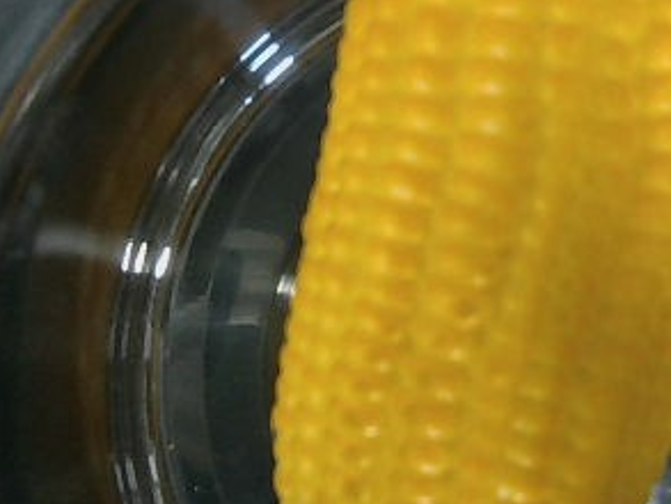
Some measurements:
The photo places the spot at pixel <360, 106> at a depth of 0.131 m.
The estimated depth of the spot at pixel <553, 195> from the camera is 0.125 m.
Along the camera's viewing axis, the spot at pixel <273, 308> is 0.258 m out.
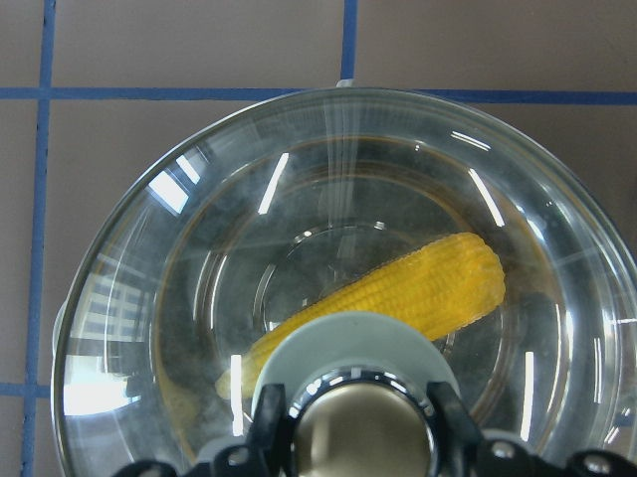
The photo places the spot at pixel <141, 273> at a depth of 0.224 m.
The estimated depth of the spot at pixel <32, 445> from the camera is 0.359 m.
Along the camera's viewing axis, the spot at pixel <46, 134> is 0.367 m out.
